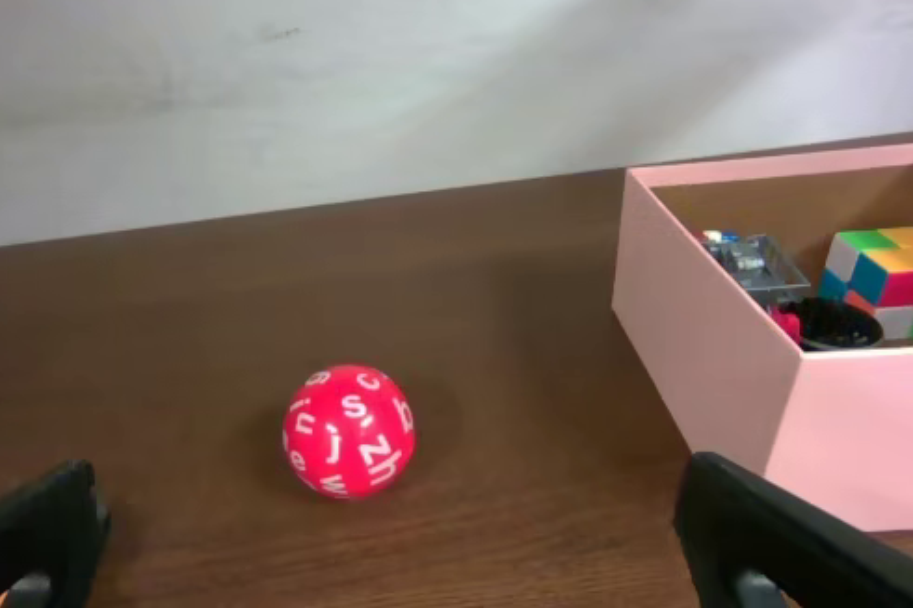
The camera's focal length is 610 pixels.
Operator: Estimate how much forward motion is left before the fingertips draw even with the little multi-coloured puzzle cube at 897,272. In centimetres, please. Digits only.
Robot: 23.5
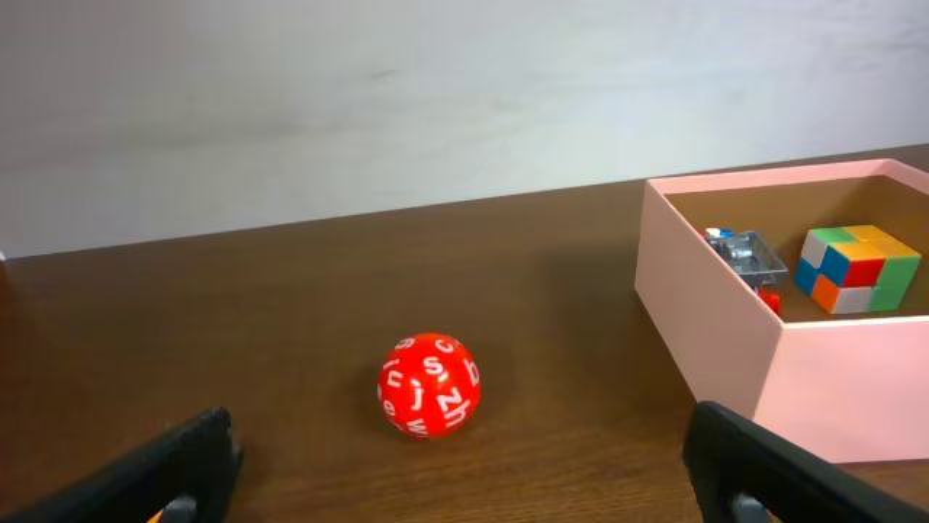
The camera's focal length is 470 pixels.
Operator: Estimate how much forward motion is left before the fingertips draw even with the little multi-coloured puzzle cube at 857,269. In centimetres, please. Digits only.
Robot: 23.5
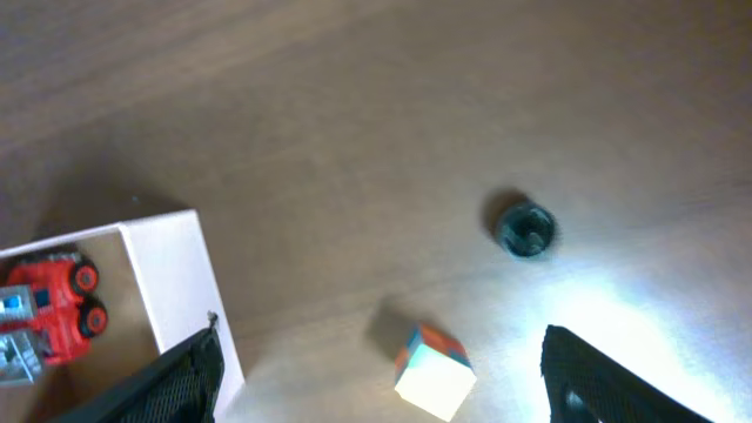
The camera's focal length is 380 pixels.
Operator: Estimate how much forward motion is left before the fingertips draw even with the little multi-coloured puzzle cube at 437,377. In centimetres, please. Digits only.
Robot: 16.3
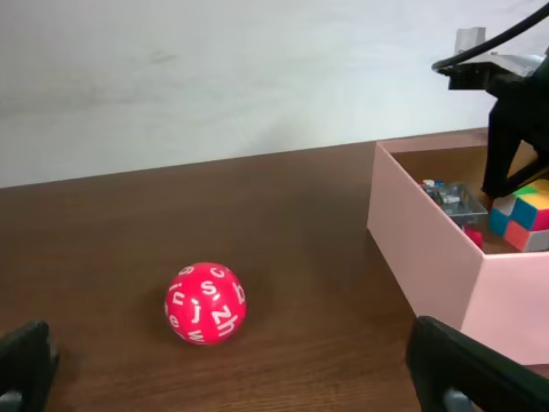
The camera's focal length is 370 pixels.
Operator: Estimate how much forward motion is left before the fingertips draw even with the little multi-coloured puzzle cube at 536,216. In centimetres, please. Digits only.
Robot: 23.4
